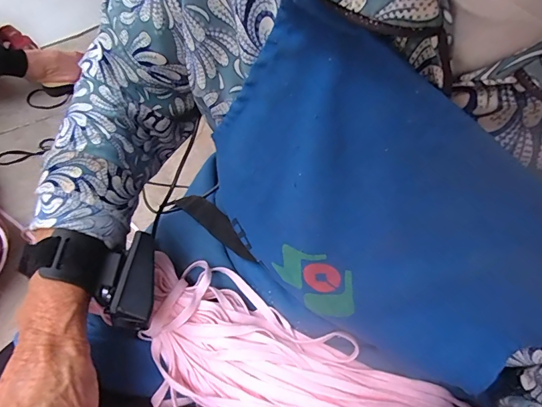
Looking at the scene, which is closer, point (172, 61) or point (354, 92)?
point (354, 92)

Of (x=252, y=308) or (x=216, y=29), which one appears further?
(x=252, y=308)

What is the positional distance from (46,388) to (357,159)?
217 millimetres

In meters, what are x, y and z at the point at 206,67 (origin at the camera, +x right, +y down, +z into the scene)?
(-0.043, -0.089, 0.251)

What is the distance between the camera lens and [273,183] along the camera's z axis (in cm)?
25.9

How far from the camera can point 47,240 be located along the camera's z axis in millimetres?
244

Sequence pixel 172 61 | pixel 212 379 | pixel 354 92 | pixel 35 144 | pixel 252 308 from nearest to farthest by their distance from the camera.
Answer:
pixel 354 92 → pixel 172 61 → pixel 212 379 → pixel 252 308 → pixel 35 144

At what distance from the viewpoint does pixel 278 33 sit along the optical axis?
0.20m

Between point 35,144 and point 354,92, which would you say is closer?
point 354,92

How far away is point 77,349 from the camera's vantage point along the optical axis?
0.23 meters

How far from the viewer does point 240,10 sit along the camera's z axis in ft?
0.71

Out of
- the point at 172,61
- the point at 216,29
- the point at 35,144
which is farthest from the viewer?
the point at 35,144

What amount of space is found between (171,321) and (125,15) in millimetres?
229

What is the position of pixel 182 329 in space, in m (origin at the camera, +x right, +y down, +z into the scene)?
(-0.072, 0.101, 0.304)

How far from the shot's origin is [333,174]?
0.22 m

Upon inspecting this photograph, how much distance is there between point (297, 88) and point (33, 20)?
1498mm

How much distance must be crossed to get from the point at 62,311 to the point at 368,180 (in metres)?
0.20

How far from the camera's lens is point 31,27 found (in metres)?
1.31

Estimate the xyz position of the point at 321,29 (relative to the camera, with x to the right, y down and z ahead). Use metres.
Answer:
(0.023, -0.081, 0.185)

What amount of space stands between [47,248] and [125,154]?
9.0 cm

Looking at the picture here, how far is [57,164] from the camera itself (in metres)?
0.27

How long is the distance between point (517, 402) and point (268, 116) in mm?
232

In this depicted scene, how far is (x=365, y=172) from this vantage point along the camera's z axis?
0.694 feet
